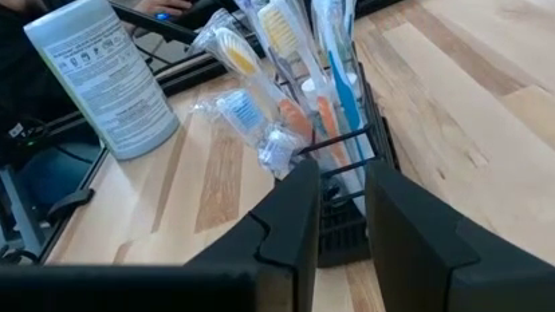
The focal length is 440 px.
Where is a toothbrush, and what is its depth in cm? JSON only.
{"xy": [236, 48], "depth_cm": 22.8}
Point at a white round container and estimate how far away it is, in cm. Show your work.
Pixel: (78, 35)
Opposite edges: (61, 8), (151, 149)
Apparent span = √((151 - 61)² + (149 - 8)²) = 167 px
Real span ≈ 21.3 cm
Distance = focal length · real span / apparent span = 440 · 21.3 / 167 = 56.1 cm
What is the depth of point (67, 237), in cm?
49.4
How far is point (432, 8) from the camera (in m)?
0.656
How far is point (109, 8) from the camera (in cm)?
56.9
